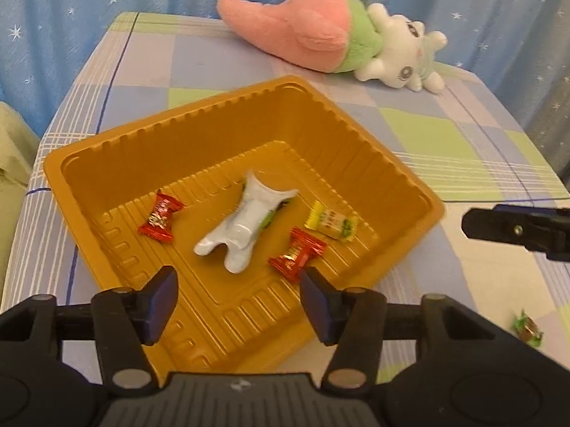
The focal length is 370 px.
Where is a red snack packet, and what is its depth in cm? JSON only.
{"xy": [165, 205], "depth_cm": 29.7}
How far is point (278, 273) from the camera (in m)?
0.29
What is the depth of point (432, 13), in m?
0.69
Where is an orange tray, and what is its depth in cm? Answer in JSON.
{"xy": [242, 323], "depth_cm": 26.1}
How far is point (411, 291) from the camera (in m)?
0.30
